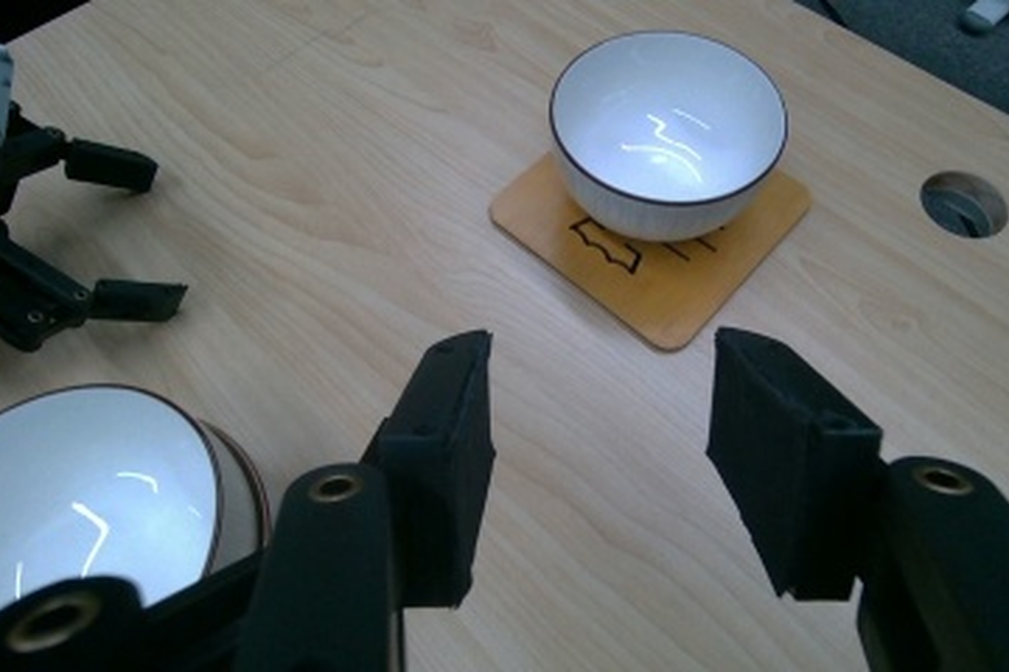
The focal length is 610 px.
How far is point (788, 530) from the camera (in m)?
0.08
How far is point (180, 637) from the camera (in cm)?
6.0
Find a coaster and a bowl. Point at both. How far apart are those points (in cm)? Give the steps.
Coaster: pixel (665, 284), depth ≈ 33.2 cm
Bowl: pixel (668, 110), depth ≈ 31.0 cm
Difference across the image ≈ 8.7 cm
Depth difference = 33.2 − 31.0 = 2.2 cm
Total distance = √(difference across the image² + depth difference²) = √(8.7² + 2.2²) = 9.0 cm
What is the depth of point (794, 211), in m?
0.35
